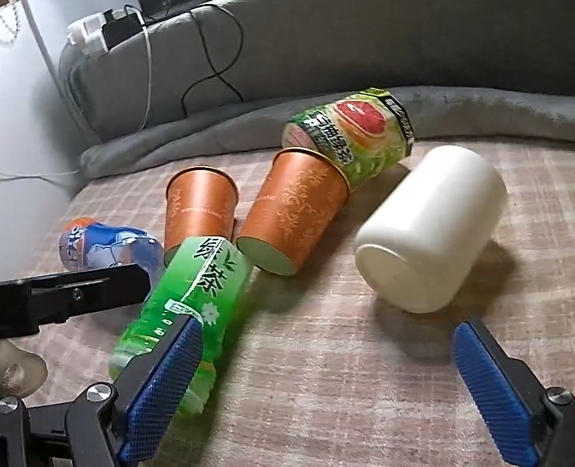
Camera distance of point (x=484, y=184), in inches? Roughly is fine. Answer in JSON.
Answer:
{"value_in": 8}
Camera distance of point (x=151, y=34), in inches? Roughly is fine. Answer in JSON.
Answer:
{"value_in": 16}
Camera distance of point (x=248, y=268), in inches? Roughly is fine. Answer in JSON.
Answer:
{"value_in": 10}
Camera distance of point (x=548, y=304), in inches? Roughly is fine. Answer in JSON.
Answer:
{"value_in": 7}
